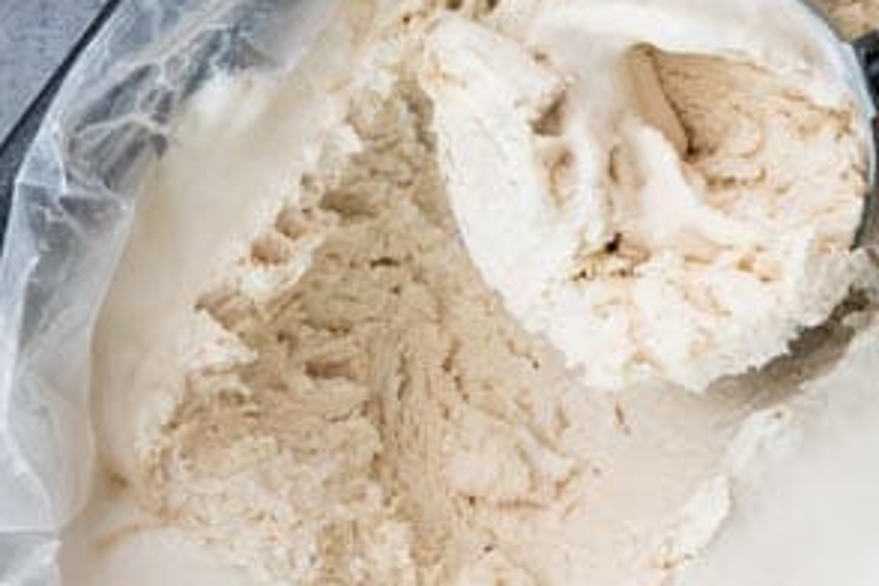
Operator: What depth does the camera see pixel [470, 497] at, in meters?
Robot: Somewhere near 0.585 m.
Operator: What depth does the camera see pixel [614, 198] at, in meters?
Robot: Somewhere near 0.566 m.
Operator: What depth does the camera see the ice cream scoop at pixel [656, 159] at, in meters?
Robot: Somewhere near 0.568 m.
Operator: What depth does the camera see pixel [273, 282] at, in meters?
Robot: Somewhere near 0.574 m.
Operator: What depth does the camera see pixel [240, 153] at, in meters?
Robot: Somewhere near 0.574 m.
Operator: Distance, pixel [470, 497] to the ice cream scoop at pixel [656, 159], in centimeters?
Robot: Approximately 5.3 cm.
